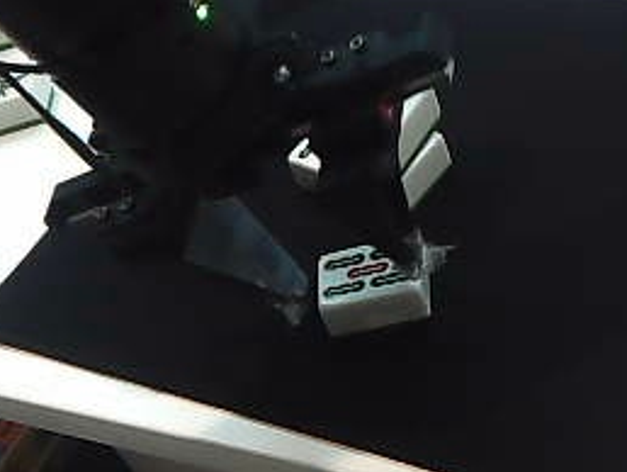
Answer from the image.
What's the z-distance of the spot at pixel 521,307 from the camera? roughly 447 mm
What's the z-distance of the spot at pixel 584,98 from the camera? roughly 523 mm
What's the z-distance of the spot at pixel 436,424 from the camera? roughly 420 mm
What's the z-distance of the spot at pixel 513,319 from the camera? roughly 443 mm
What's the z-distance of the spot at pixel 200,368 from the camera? roughly 485 mm
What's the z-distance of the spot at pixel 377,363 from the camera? roughly 452 mm
